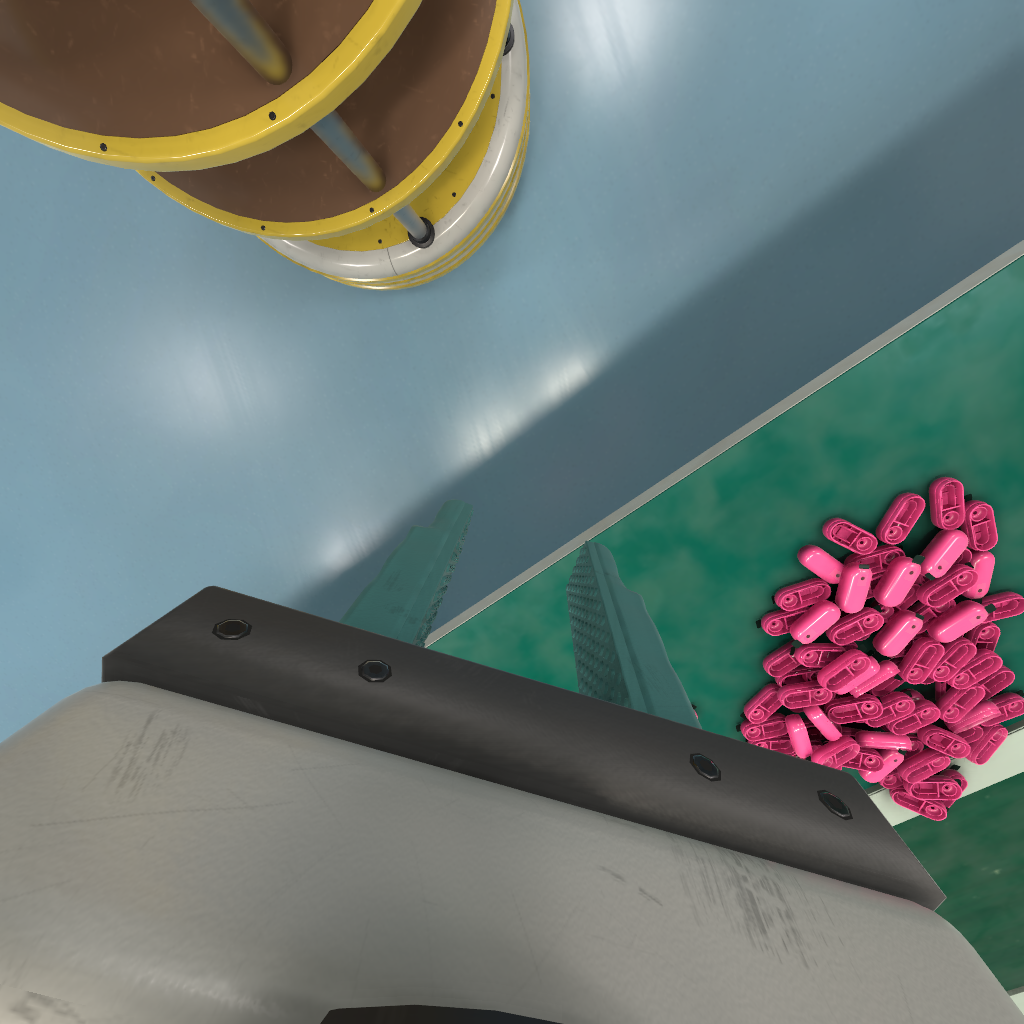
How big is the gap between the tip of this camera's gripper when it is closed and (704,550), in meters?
0.24

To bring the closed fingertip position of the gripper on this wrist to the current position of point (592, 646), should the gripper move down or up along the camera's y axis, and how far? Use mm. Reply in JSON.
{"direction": "down", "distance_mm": 23}

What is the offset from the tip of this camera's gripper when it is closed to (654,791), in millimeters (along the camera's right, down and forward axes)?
(15, 22, -125)

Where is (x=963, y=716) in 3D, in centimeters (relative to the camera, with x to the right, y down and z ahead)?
(37.2, 16.8, 37.6)

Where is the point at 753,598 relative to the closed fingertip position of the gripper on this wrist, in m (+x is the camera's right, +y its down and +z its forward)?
(0.197, 0.057, 0.195)

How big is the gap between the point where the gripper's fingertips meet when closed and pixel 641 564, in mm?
219

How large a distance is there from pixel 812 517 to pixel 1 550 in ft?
6.18

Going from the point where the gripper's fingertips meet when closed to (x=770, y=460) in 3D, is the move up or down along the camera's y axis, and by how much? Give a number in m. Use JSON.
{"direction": "up", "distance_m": 0.054}

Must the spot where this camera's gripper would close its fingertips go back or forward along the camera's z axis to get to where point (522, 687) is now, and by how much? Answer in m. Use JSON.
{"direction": "back", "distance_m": 0.114}

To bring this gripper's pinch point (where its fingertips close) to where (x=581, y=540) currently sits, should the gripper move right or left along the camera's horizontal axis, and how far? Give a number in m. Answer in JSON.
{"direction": "right", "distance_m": 0.055}

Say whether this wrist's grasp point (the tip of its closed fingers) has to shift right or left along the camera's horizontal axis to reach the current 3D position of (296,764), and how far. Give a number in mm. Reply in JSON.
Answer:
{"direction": "left", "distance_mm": 26}

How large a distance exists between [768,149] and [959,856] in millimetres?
1150

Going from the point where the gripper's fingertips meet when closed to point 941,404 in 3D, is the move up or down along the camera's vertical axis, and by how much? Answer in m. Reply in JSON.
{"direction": "up", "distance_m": 0.092}

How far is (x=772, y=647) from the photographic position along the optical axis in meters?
0.39

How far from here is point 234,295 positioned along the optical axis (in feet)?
3.39

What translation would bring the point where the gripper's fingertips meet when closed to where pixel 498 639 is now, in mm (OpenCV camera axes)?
(-16, 98, 219)

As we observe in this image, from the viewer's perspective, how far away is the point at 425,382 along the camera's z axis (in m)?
1.07

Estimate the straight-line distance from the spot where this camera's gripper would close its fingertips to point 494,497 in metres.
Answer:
0.96

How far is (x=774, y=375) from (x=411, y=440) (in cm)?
85.0

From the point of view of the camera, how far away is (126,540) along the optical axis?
1.24 meters
